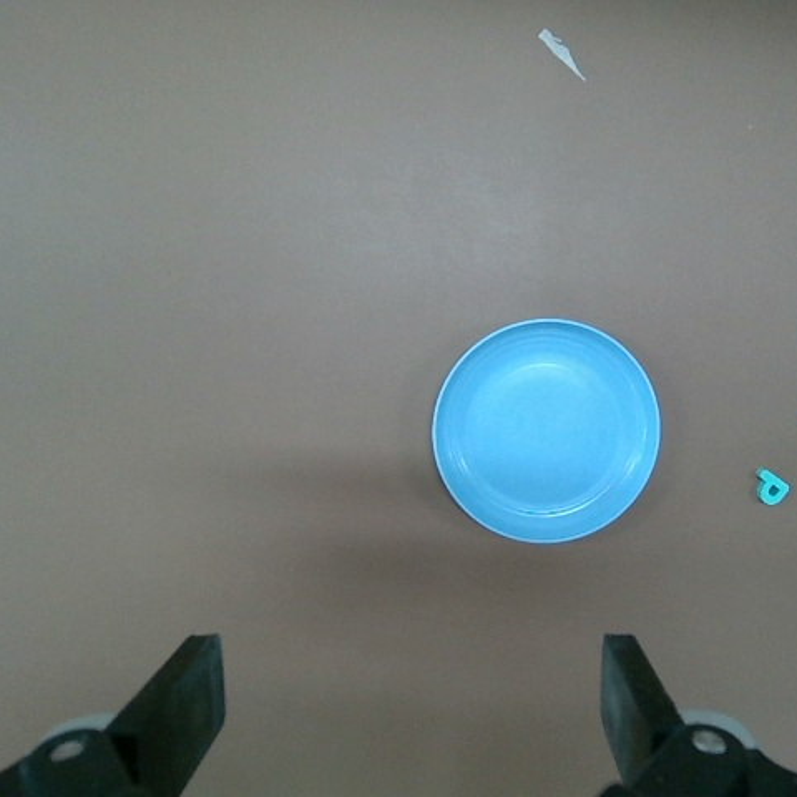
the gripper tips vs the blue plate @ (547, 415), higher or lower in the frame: lower
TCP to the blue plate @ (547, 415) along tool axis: 41 centimeters
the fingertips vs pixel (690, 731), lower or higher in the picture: higher
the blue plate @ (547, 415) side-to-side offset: right 9 centimeters
